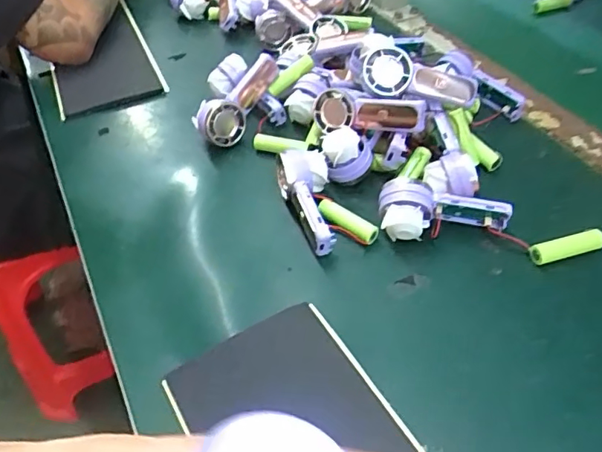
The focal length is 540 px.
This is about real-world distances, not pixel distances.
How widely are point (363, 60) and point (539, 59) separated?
23.8 cm

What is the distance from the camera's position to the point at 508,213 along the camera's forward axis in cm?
39.0

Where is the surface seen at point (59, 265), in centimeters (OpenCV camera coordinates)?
(-41.5, 6.7, 93.3)

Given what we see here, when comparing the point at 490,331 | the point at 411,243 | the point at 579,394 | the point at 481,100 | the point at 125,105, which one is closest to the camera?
the point at 579,394

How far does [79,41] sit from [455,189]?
45.5 cm

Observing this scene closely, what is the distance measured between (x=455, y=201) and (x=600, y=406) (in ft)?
0.516

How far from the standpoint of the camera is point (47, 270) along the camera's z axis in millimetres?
937

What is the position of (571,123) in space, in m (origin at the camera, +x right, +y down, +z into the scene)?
(0.242, -0.092, 0.487)

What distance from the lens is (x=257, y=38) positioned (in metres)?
0.640

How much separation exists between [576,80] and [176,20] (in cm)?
48.8

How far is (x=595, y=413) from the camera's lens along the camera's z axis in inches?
12.20

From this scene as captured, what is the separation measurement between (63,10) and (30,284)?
53.1cm

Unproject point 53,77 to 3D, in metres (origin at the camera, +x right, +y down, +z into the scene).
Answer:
(-0.287, -0.172, 0.632)

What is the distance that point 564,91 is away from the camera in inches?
22.31

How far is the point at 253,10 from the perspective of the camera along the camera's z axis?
2.122 feet

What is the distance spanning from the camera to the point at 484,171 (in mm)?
460

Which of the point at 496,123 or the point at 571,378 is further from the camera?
the point at 496,123

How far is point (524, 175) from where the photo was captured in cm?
45.7

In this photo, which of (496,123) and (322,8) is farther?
(322,8)

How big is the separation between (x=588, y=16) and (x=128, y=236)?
56.4 cm

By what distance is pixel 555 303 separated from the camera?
0.363 meters

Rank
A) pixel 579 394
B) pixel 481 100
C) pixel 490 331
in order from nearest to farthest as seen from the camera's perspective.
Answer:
pixel 579 394 → pixel 490 331 → pixel 481 100

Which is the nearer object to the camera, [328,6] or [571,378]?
[571,378]
